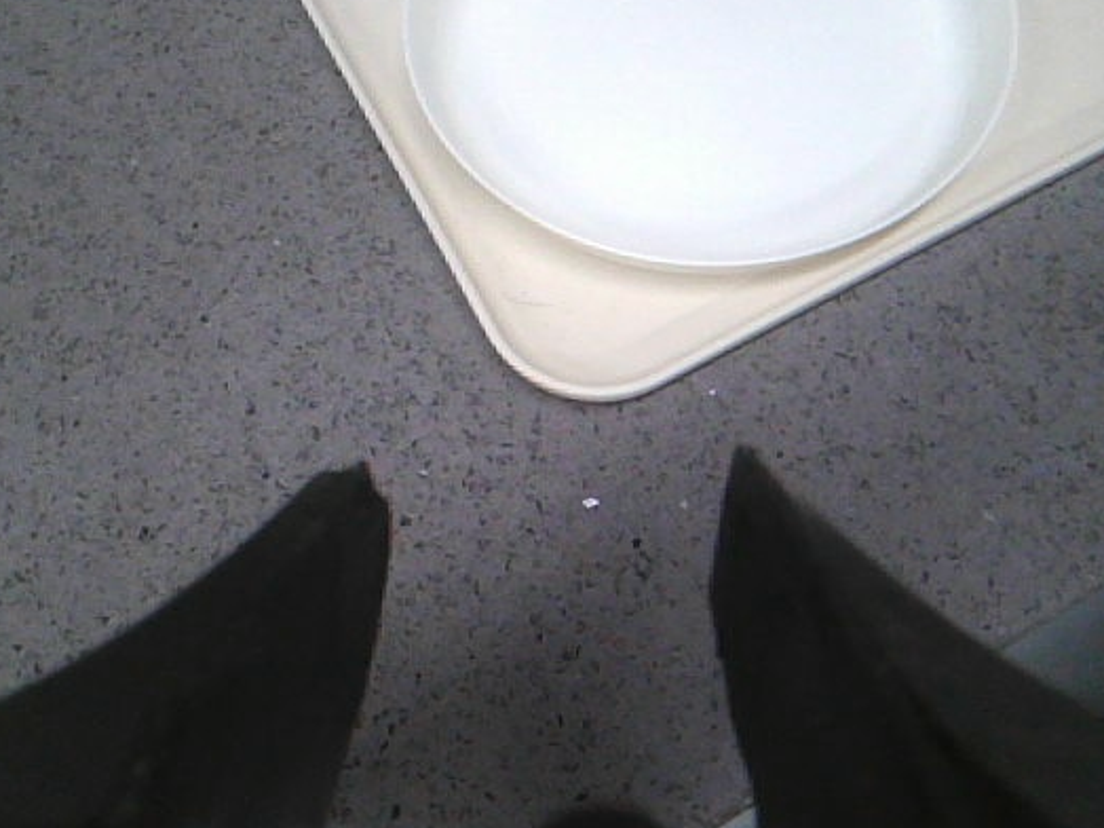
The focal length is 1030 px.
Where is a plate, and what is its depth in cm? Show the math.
Location: (706, 60)
Edge pixels: (406, 59), (1014, 59)
Size in the image = 1014 − 406 = 608 px
Actual size ≈ 18.1 cm
Depth = focal length × actual size / size in the image = 1030 × 18.1 / 608 = 30.7 cm
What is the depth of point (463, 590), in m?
0.262
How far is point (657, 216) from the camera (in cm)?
30.6
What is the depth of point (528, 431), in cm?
28.0
